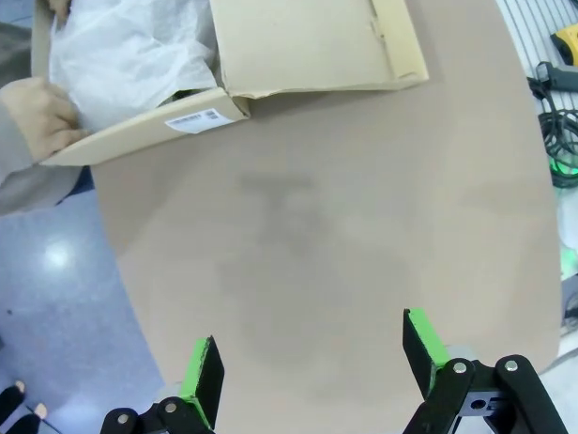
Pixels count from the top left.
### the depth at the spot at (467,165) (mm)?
376 millimeters

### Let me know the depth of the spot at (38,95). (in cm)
24.8 centimeters

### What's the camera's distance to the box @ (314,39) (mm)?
308 millimeters

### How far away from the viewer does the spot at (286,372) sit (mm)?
413 millimeters

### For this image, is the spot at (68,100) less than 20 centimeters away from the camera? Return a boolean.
false

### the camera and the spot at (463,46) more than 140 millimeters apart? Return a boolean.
true

